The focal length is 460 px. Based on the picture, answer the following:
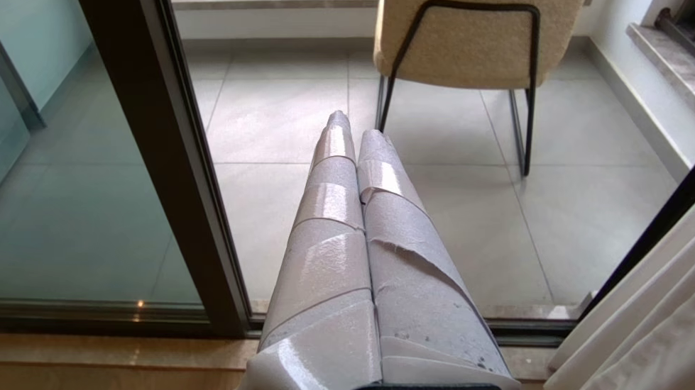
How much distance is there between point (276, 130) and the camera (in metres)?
1.913

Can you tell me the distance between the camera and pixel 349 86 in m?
2.129

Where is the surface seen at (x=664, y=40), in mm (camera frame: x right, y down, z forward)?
(1149, -566, 1734)

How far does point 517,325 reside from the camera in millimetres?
1220

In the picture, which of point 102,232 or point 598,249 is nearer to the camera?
point 102,232

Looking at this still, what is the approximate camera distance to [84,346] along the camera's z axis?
1215mm

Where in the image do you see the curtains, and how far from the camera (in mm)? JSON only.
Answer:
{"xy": [664, 321], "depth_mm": 752}

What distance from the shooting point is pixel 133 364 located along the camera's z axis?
119.3cm

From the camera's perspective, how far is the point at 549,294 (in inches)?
54.30

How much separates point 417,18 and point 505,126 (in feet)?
2.521

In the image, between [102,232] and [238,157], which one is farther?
[238,157]

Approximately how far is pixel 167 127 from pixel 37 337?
0.920 m

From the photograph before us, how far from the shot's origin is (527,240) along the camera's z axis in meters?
1.521

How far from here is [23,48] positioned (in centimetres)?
63.2

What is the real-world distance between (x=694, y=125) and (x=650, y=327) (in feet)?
3.715

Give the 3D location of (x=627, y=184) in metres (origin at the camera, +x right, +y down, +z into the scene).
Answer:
(0.987, -0.037, 1.693)

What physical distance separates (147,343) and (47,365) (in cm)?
26.5

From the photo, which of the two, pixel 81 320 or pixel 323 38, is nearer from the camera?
pixel 81 320
